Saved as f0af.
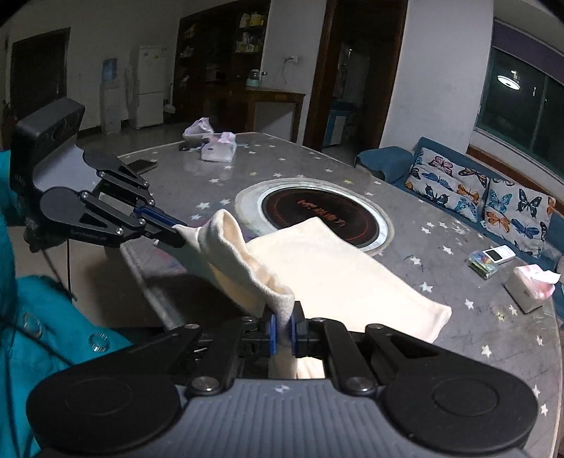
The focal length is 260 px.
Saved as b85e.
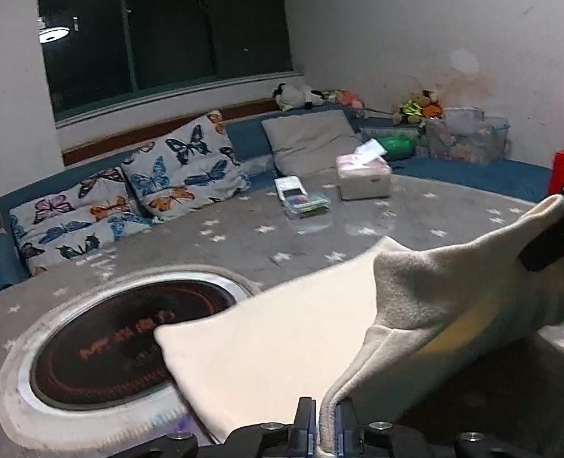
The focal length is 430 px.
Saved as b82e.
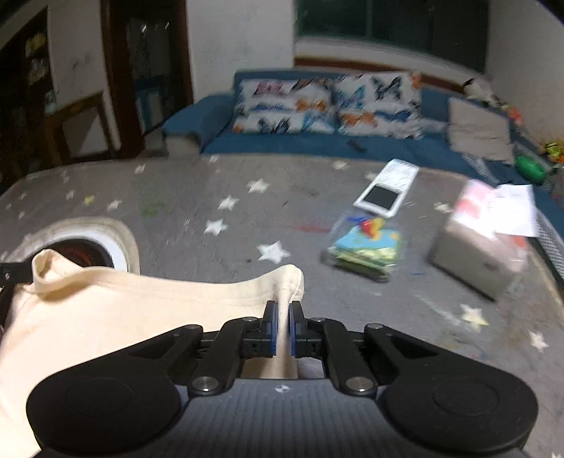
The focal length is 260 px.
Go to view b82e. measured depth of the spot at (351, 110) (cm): 148.4
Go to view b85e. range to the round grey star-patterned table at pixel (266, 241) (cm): 58.8
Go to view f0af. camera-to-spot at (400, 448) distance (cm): 3.4
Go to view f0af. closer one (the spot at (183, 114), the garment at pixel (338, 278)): garment at pixel (338, 278)
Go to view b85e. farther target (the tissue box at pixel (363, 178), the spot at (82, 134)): spot at (82, 134)
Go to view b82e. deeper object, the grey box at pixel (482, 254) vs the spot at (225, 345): grey box at pixel (482, 254)
